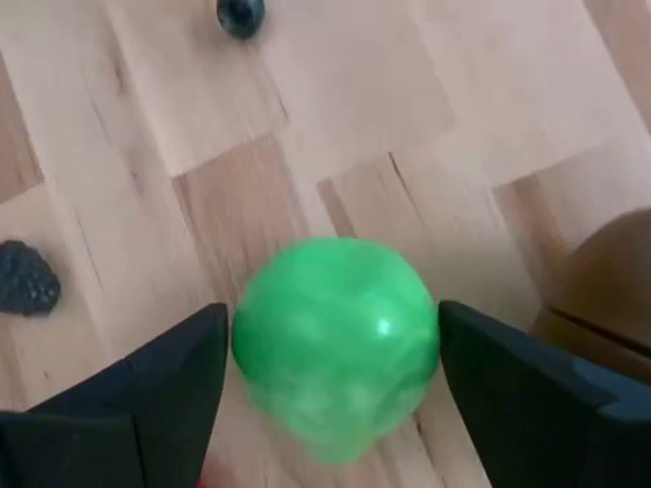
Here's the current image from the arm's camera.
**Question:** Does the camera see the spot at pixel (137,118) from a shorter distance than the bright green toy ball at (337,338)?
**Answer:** No

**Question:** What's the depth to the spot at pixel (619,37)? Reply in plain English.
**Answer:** Seen from the camera, the spot at pixel (619,37) lies at a depth of 12.8 cm.

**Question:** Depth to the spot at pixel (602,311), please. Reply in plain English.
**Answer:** The photo places the spot at pixel (602,311) at a depth of 9.0 cm.

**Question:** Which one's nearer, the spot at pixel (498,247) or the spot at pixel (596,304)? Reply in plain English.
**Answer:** Of the spot at pixel (498,247) and the spot at pixel (596,304), the camera is closer to the spot at pixel (596,304).

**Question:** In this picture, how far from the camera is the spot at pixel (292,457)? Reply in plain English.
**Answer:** The spot at pixel (292,457) is at a depth of 13.4 cm.

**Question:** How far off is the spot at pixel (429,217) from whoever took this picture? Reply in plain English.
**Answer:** The camera sees the spot at pixel (429,217) at a depth of 13.2 cm.

